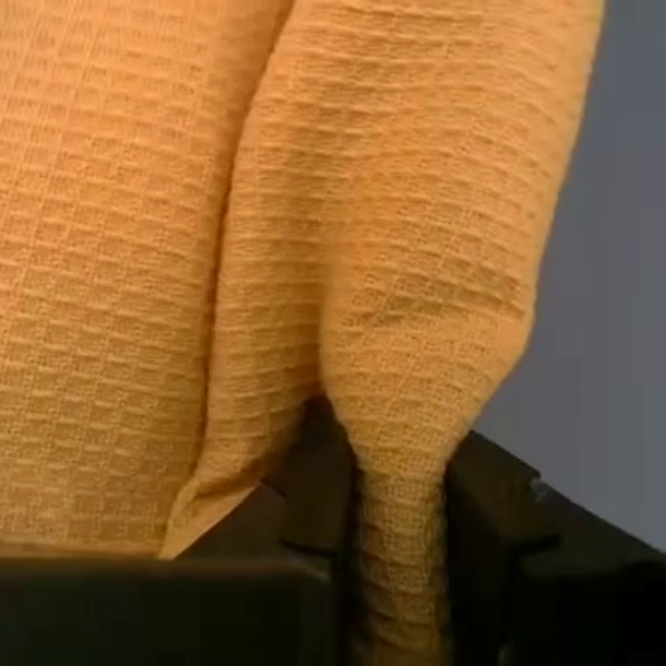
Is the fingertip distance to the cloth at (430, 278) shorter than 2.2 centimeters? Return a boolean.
false
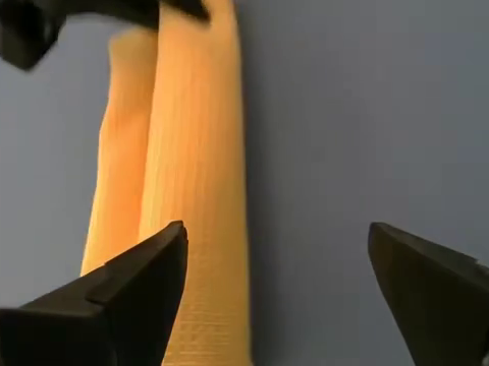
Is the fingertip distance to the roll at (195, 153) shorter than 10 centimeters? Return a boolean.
true
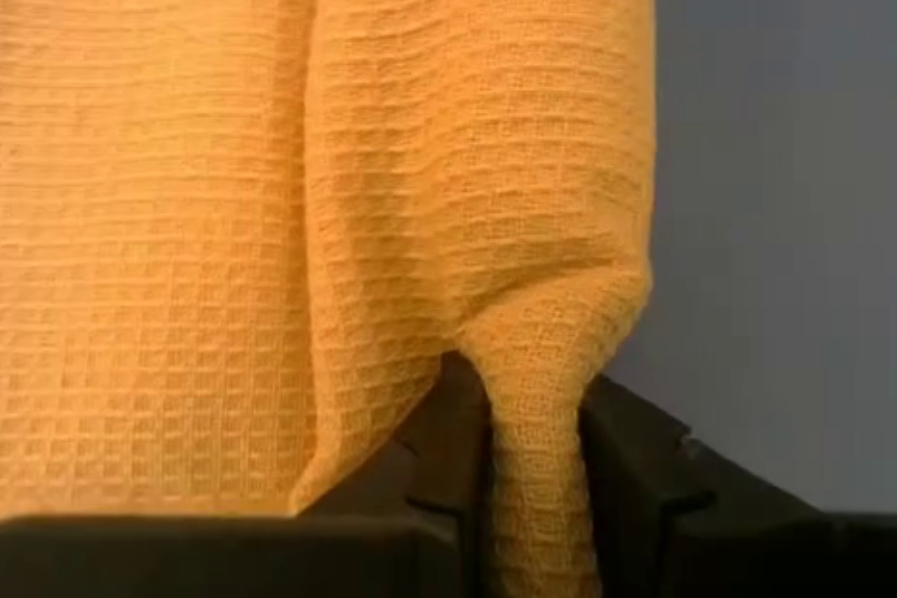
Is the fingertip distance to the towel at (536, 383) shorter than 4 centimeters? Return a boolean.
true
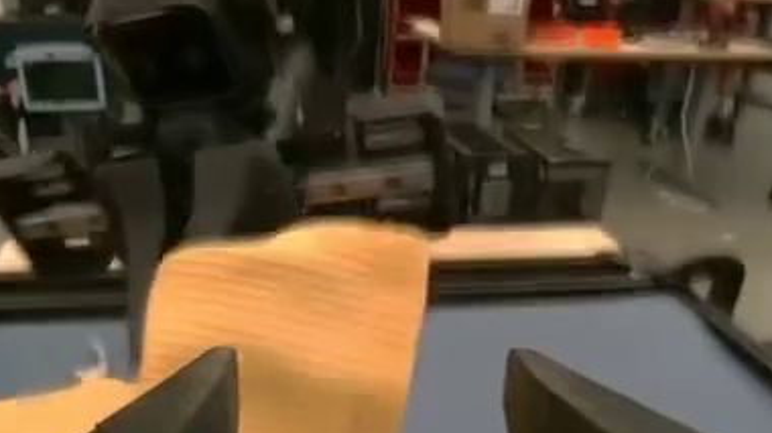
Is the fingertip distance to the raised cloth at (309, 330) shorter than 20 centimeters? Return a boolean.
true
